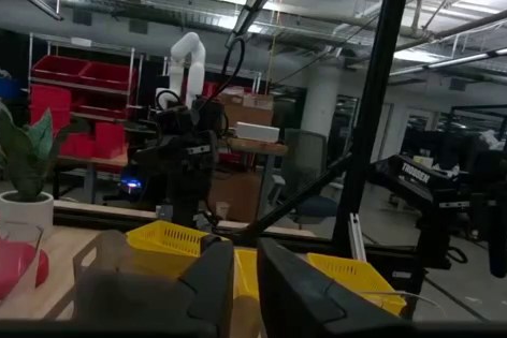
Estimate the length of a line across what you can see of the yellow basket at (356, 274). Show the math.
Physical span ≈ 16.7 cm
Opposite edges: (320, 254), (405, 302)
Apparent span = sqrt((405 - 320)^2 + (302 - 254)^2) = 98 px
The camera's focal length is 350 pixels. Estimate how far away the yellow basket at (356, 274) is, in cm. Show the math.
Depth = focal length * physical span / apparent span = 350 * 16.7 / 98 = 59.6 cm
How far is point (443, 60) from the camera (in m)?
4.959
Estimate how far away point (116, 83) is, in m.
4.366
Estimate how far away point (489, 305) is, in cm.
266.3
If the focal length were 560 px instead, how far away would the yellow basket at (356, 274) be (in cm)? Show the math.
Depth = focal length * physical span / apparent span = 560 * 16.7 / 98 = 95.4 cm
